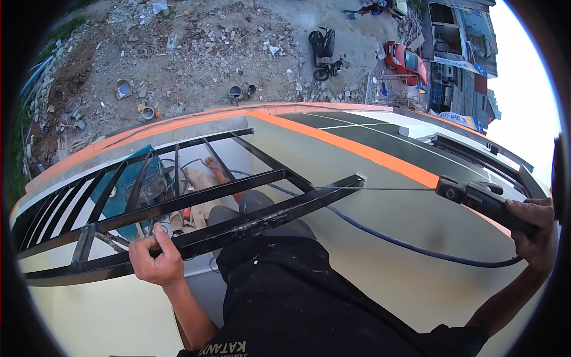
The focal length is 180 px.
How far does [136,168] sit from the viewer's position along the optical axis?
2.766 feet

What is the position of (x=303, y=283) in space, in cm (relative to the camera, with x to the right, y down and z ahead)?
(2.9, 19.6, 30.5)

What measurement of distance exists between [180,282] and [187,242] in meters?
0.076

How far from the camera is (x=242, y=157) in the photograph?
129.4cm

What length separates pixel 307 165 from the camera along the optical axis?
0.615 meters

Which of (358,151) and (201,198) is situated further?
(358,151)

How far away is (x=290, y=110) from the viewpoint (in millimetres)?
1757

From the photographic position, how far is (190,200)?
1.404 ft

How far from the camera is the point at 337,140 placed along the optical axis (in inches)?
22.25

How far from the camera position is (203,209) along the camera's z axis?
1.086 m

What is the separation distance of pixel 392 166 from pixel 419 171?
0.074m

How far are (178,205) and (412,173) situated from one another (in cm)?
60.7

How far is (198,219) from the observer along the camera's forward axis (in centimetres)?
103.7

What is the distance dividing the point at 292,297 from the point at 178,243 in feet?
0.707

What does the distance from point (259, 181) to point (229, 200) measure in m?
0.771

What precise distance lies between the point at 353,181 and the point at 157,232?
0.450 metres

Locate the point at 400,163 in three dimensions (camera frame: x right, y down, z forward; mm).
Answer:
(289, -42, 405)

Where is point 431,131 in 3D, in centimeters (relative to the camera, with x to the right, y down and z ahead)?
(162.4, -54.5, 153.8)

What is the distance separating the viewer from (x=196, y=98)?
376.1 centimetres
